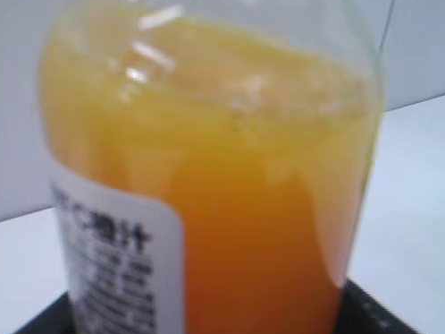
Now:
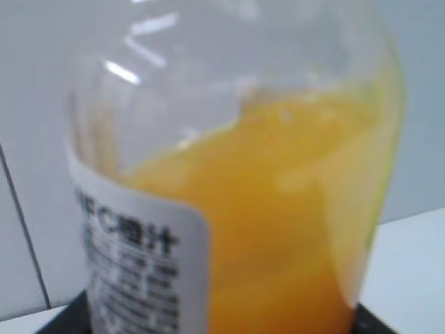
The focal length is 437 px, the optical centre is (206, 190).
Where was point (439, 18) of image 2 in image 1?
out of view
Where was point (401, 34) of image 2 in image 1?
out of view
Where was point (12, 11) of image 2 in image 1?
out of view
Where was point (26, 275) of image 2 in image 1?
out of view
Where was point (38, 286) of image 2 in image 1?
out of view
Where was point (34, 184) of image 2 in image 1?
out of view
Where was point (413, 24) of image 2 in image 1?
out of view
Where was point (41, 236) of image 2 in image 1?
out of view
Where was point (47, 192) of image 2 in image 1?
out of view
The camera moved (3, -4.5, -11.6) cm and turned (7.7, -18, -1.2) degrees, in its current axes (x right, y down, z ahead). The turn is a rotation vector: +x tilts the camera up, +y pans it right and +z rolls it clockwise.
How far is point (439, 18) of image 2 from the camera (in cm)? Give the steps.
In image 1: out of view, so can't triangulate
Depth by eye ≈ 39.4 cm
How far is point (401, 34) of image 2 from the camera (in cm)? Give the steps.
In image 1: out of view, so can't triangulate
Depth by eye ≈ 38.8 cm
